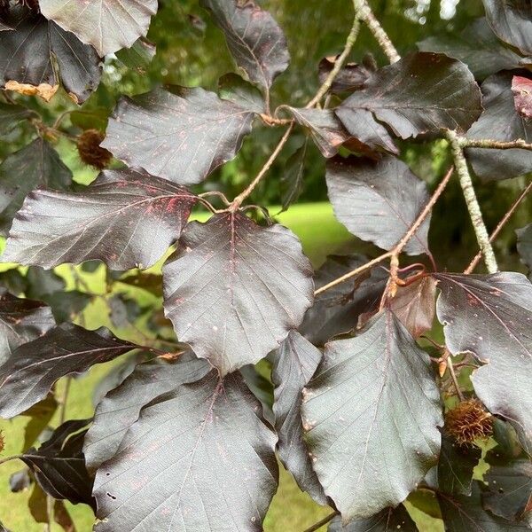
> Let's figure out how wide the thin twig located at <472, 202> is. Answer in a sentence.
The thin twig located at <472, 202> is approximately 0.5 centimetres in width.
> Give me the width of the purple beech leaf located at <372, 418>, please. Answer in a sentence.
The purple beech leaf located at <372, 418> has a width of 5.1 centimetres.
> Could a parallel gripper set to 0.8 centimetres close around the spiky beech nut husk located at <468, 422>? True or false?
false
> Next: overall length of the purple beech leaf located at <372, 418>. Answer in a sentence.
The maximum extent of the purple beech leaf located at <372, 418> is roughly 7.5 centimetres.
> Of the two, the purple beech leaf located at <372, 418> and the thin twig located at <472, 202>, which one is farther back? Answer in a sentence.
For the purple beech leaf located at <372, 418> versus the thin twig located at <472, 202>, the deeper object is the thin twig.
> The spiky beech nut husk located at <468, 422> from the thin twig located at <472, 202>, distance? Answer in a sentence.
The thin twig located at <472, 202> lies at a distance from the spiky beech nut husk located at <468, 422> of about 9.9 centimetres.
